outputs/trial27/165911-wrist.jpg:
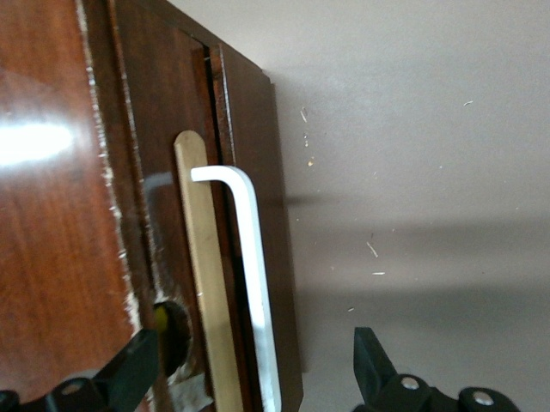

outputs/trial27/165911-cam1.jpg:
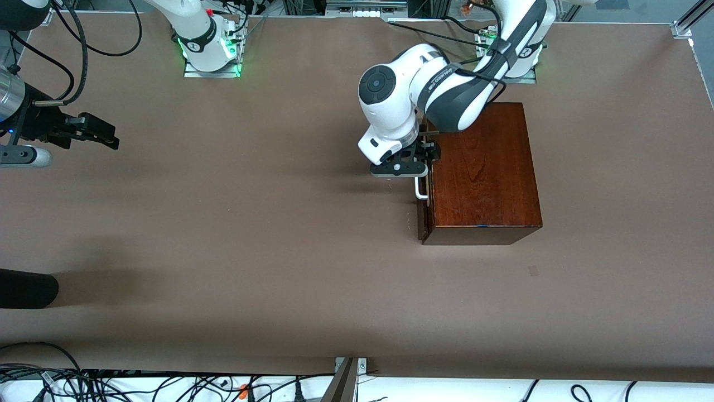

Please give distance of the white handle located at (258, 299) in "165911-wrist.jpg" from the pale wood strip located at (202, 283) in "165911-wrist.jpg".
about 31mm
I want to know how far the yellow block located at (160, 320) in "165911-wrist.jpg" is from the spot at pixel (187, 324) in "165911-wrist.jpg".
about 21mm
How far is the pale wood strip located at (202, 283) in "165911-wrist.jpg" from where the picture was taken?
about 178mm
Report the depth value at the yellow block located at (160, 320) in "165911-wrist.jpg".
about 152mm
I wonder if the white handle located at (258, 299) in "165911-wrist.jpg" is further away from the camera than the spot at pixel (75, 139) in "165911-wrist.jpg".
yes
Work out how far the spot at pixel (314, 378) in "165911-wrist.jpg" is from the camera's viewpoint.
about 352mm
